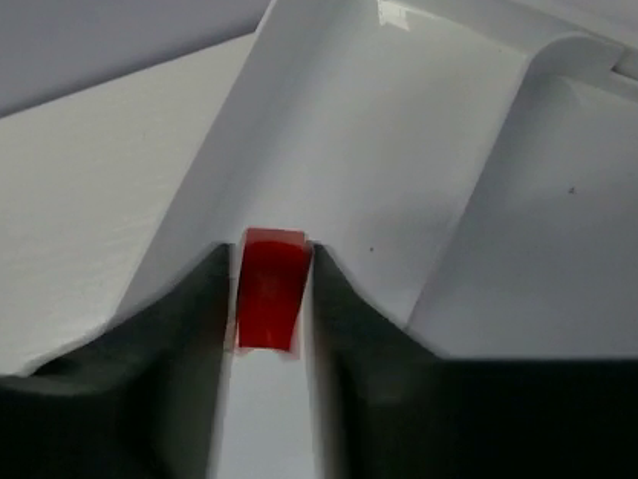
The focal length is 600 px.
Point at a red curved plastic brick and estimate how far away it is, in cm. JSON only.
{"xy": [276, 257], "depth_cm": 14.3}
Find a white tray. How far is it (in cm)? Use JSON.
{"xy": [609, 234], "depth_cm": 19.9}
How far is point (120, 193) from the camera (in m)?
0.24
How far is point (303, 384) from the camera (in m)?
0.21
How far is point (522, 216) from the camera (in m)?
0.20
